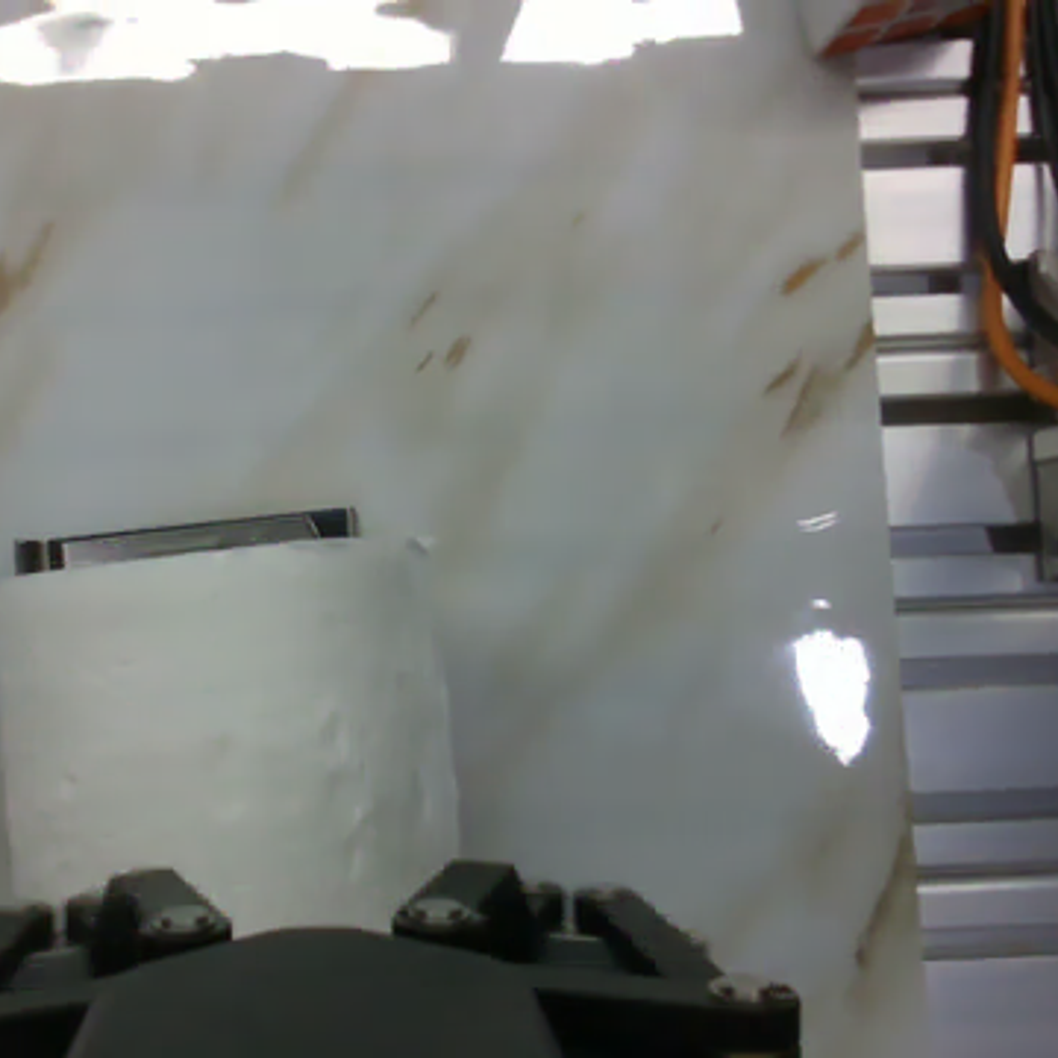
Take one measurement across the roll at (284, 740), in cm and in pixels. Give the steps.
Real size: about 11.1 cm
Edge pixels: (5, 766), (447, 725)
Size in pixels = sqrt((447 - 5)^2 + (766 - 725)^2) = 444 px
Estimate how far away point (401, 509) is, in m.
0.407
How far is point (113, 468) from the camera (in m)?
0.410
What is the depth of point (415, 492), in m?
0.408
